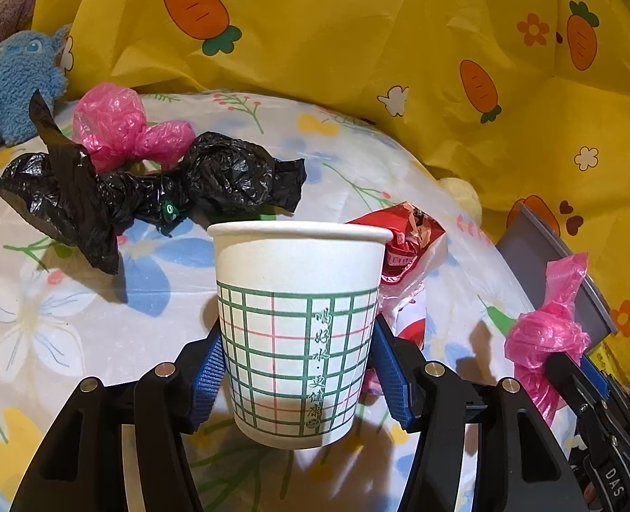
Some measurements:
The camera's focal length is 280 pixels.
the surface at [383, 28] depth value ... 27.1 centimeters
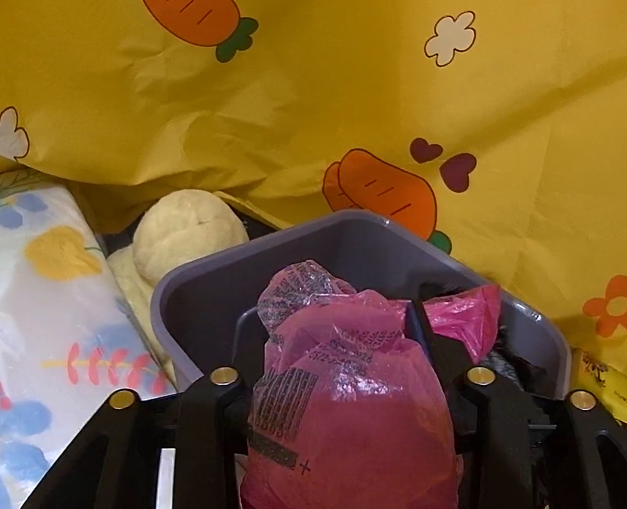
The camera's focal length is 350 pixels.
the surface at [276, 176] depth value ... 51.1 centimeters
